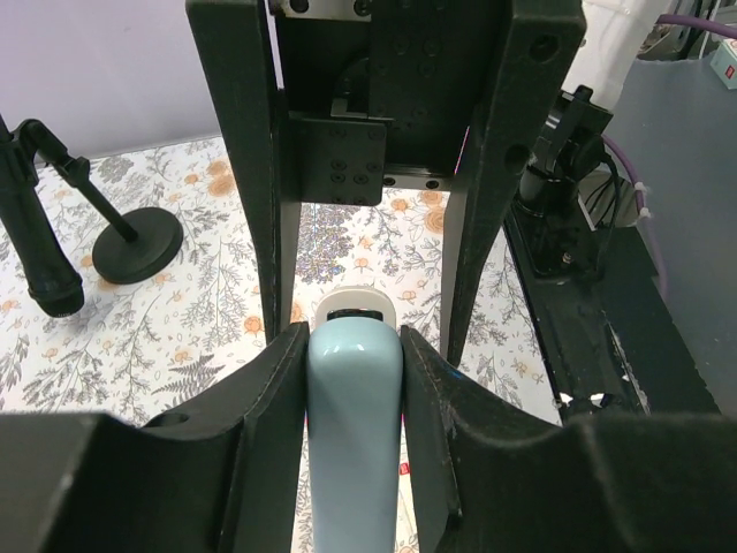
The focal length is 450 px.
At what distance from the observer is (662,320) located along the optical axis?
0.411 m

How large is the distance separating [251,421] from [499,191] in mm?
112

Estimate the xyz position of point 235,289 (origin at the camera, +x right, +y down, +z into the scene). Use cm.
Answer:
(-14.0, 1.0, 51.0)

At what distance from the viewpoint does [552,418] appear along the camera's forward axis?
0.378 meters

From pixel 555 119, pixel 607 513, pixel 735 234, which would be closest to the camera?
pixel 607 513

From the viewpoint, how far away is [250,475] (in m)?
0.067

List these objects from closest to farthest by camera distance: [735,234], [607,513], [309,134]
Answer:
[607,513] < [309,134] < [735,234]

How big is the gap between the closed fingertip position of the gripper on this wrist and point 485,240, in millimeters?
55

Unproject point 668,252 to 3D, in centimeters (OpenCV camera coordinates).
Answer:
(31.2, -2.8, 45.1)

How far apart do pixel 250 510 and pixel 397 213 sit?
1.591 feet

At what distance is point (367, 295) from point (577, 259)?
364 millimetres

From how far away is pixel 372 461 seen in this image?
131 mm

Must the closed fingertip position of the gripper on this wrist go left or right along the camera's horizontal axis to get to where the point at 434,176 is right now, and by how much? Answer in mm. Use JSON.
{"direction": "right", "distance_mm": 34}

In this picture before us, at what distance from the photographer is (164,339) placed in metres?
0.487

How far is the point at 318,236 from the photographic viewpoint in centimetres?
53.6

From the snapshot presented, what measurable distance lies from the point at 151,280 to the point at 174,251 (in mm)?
44

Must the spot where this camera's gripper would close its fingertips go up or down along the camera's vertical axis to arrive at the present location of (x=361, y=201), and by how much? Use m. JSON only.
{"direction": "up", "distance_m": 0.054}

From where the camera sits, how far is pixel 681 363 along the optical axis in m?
0.387

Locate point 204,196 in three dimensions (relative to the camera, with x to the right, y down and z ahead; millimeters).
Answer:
(-209, -114, 608)

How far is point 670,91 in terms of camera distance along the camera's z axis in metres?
0.583

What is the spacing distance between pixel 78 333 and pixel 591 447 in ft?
1.919

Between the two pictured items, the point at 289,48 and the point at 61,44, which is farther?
the point at 61,44

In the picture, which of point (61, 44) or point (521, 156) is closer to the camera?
point (521, 156)

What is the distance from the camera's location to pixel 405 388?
0.122 metres

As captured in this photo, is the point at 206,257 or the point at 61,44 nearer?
the point at 206,257

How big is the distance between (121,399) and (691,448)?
1.672ft

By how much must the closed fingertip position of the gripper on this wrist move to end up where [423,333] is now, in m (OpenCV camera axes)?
(0.064, 0.034, 0.294)
